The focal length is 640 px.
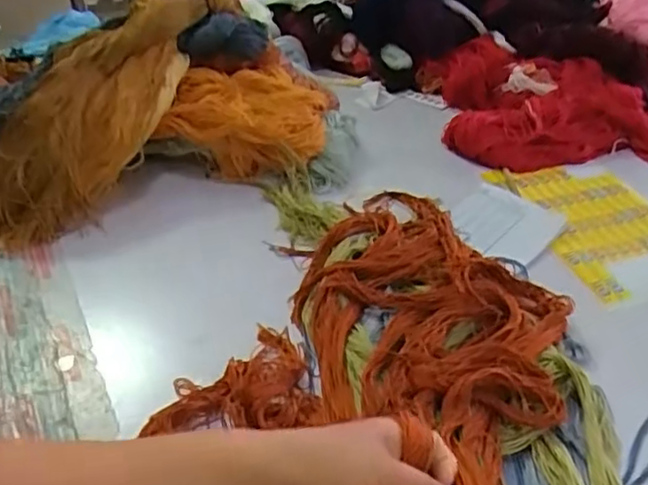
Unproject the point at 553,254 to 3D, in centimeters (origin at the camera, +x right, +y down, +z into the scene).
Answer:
(23.6, 1.2, 65.0)

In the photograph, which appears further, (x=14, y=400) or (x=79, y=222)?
(x=79, y=222)

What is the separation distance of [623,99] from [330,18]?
473mm

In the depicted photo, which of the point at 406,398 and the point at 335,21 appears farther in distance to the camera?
the point at 335,21

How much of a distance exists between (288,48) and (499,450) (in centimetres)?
71.8

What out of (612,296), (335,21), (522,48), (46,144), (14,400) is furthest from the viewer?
(335,21)

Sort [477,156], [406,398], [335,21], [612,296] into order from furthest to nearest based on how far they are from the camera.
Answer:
[335,21]
[477,156]
[612,296]
[406,398]

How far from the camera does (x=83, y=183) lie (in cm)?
71.2

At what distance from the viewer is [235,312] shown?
70.5 centimetres

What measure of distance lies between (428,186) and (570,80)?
285 mm

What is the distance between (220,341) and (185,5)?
41.7 cm

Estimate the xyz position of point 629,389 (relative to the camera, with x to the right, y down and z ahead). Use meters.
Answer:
(0.261, 0.126, 0.540)

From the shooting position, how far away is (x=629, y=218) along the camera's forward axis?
2.280 feet

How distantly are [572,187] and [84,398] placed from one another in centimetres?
57.5

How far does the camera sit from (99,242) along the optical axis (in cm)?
70.0

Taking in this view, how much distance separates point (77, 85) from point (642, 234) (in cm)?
63.8

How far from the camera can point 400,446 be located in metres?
0.391

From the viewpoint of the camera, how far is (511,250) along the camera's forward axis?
655 mm

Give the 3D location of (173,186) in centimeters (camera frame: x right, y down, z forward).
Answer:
(-18.8, -7.0, 80.0)

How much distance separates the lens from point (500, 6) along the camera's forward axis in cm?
100.5

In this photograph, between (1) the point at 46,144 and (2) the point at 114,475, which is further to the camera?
(1) the point at 46,144

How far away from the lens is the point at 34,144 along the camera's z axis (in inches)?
27.79

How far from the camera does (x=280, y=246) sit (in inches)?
26.61
